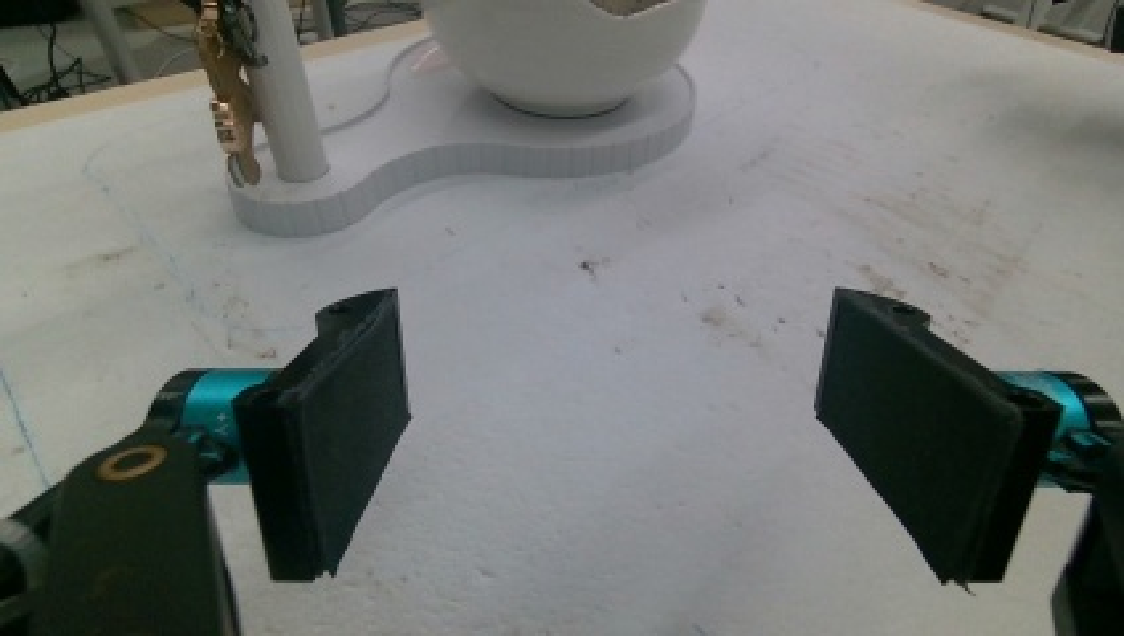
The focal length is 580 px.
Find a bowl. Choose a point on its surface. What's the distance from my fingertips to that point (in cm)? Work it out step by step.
Where the fingertips would meet: pixel (611, 356), depth ≈ 11.4 cm
Bowl: pixel (563, 56), depth ≈ 23.9 cm
Ahead = object depth - fingertip depth = 23.9 - 11.4 = 12.5 cm
Right of the fingertips ≈ -0.9 cm
Down from the fingertips ≈ -11.7 cm
Distance = √(ahead² + right² + down²) = √(12.5² + (-0.9)² + (-11.7)²) = 17.1 cm
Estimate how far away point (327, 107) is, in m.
0.300
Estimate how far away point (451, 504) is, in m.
0.150
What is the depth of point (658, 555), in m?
0.144
